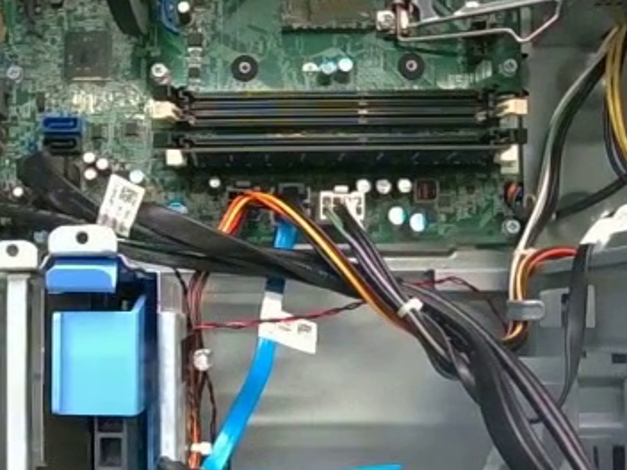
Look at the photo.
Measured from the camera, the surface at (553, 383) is 27cm away.
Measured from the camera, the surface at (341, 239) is 29cm away.
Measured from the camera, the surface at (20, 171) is 28cm away.
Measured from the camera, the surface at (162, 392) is 18cm away.
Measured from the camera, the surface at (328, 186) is 32cm away.
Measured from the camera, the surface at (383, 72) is 34cm away.
